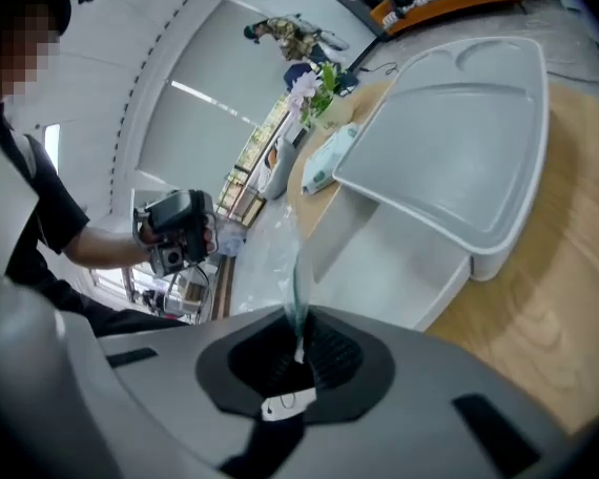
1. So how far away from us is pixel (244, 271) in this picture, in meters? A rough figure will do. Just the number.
2.35
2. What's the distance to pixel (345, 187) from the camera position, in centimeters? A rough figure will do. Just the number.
21
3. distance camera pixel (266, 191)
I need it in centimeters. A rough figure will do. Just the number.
219
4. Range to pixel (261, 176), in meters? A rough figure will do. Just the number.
2.50
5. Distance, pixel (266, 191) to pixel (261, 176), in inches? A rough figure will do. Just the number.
20
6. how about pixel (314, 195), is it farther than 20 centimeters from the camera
Yes
